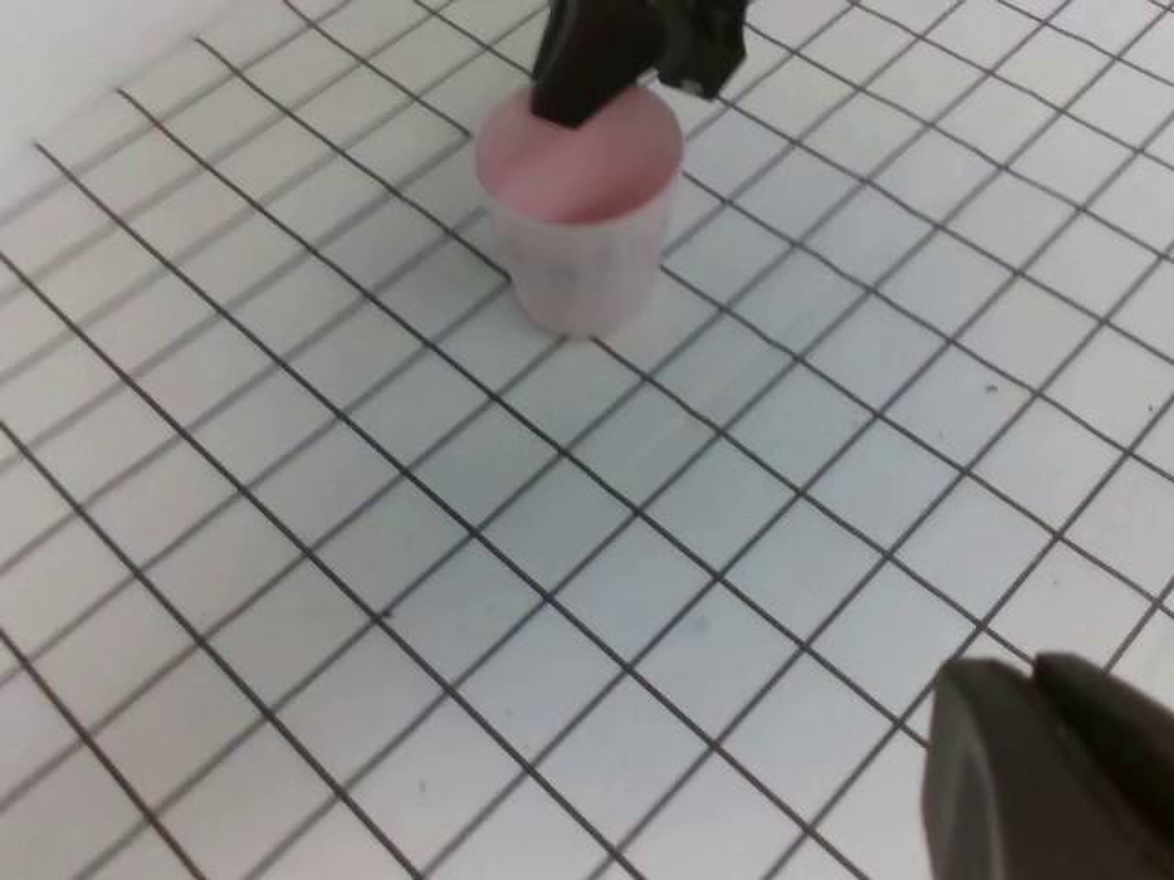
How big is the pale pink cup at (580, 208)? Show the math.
Actual size ~ 8.5 cm
Edges: (579, 128), (582, 337)
Apparent size = sqrt((582 - 579)**2 + (337 - 128)**2) = 209 px
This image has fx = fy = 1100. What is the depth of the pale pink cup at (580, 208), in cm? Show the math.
Distance from the camera = focal length * actual size / apparent size = 1100 * 8.5 / 209 = 44.7 cm
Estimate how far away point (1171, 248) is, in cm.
49.1
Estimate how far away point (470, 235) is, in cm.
50.5
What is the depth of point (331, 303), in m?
0.487
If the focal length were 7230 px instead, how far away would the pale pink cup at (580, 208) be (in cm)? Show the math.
Distance from the camera = focal length * actual size / apparent size = 7230 * 8.5 / 209 = 294.0 cm
